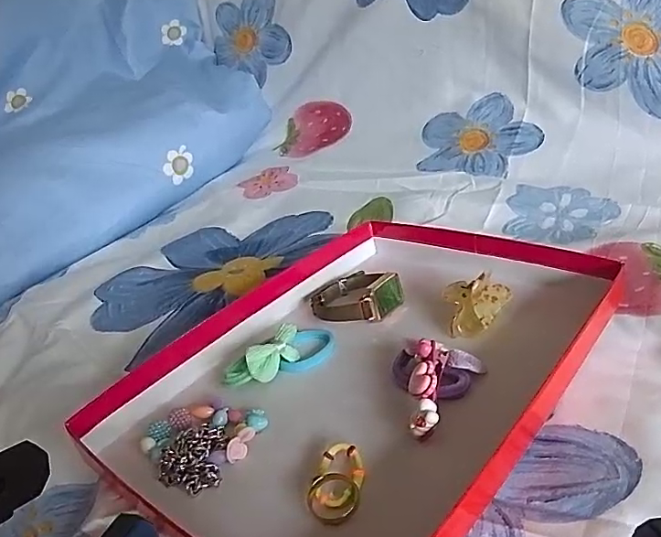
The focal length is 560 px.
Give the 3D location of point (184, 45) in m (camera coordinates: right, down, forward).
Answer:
(-0.253, -0.385, 0.889)

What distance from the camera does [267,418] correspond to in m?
0.30

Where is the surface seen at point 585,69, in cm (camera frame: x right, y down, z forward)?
(27.6, -23.3, 56.0)

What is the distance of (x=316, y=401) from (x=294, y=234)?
0.29 metres

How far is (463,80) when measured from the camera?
65.1 cm

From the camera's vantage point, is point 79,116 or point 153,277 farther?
point 79,116

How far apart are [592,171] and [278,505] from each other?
0.49 metres

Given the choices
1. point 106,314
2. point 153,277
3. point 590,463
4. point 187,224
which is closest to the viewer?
point 590,463

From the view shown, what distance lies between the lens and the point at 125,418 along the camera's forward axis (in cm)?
31.3

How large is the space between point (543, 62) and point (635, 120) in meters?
0.12

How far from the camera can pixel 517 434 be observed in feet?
0.72

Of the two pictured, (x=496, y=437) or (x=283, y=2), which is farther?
(x=283, y=2)

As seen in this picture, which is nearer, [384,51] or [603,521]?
[603,521]

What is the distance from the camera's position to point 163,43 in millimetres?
871

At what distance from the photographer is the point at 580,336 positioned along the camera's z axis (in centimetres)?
26.4

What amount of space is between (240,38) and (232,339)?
63.4 cm

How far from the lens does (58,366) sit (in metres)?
0.42

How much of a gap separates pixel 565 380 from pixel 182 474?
20.0 cm

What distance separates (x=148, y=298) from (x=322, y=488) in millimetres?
319

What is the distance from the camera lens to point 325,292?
402 millimetres

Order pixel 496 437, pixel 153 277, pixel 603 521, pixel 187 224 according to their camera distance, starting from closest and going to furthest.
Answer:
pixel 603 521 < pixel 496 437 < pixel 153 277 < pixel 187 224

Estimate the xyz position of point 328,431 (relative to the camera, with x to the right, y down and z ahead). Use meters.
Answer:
(-0.002, 0.083, 0.279)

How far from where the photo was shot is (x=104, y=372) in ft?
1.35
